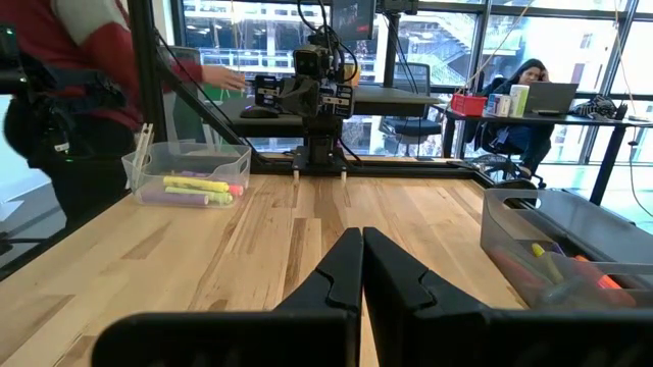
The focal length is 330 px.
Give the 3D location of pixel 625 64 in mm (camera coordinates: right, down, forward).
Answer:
(2964, -1217, 3303)

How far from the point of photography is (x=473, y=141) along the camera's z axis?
3.164 meters

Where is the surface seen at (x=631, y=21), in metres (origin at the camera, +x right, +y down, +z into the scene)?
(2.926, -1.602, 3.213)

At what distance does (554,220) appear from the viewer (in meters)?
0.510

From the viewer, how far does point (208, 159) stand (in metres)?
0.706

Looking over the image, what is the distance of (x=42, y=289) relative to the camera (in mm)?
358

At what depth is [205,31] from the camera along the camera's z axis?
3.334m

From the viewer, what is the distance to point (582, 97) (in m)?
3.203

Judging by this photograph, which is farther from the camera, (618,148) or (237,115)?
(618,148)

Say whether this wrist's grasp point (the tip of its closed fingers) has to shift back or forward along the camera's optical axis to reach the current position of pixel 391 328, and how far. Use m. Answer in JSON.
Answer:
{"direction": "back", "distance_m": 0.039}

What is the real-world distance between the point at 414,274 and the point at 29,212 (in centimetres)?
327.9

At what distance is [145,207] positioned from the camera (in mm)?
566

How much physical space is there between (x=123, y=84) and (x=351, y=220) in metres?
0.685

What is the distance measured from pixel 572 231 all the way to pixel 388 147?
2.986 metres

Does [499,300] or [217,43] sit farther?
[217,43]

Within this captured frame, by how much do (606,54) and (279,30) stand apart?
3.402 m

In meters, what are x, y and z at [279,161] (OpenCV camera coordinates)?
(-0.129, -0.056, 0.791)

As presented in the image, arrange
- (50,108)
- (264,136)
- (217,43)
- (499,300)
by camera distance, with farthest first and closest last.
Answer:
(217,43) > (264,136) > (50,108) > (499,300)

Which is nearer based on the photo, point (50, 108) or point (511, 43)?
point (50, 108)

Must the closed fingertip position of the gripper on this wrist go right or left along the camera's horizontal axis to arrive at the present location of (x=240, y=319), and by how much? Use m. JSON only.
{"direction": "left", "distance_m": 0.020}

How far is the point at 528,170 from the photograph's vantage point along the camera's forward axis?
283.6 cm

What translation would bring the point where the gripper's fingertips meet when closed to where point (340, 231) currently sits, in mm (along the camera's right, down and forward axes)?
(1, 55, 403)

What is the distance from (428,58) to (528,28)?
3.440 feet

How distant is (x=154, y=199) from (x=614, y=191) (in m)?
4.187

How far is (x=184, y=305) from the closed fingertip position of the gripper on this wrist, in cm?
30.8

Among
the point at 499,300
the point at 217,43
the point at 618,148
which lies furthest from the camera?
the point at 217,43

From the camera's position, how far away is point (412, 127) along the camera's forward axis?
10.251 ft
